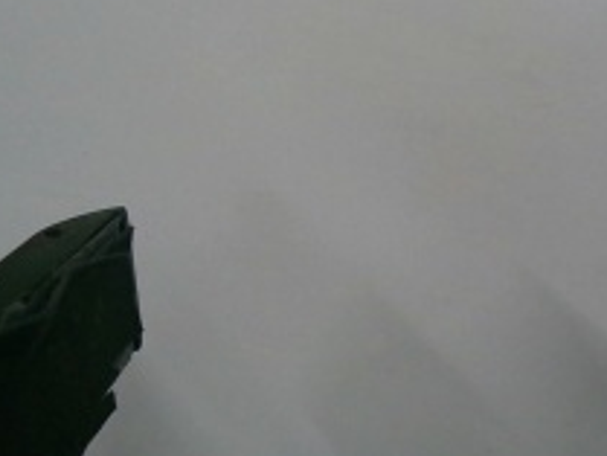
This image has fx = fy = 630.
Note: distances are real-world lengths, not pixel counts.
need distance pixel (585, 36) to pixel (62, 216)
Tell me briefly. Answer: About 14.3 cm, straight-line.
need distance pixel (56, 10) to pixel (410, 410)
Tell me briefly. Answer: About 16.2 cm, straight-line.
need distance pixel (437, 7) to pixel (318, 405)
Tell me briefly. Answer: About 11.3 cm, straight-line.
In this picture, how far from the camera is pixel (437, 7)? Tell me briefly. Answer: Maybe 17.3 cm.
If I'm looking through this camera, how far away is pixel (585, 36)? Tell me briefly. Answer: It's 15.9 cm away.
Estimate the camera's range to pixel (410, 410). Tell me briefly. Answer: Maybe 12.5 cm.
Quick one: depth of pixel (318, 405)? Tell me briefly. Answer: About 13.0 cm from the camera.
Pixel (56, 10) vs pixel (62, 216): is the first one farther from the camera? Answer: Yes
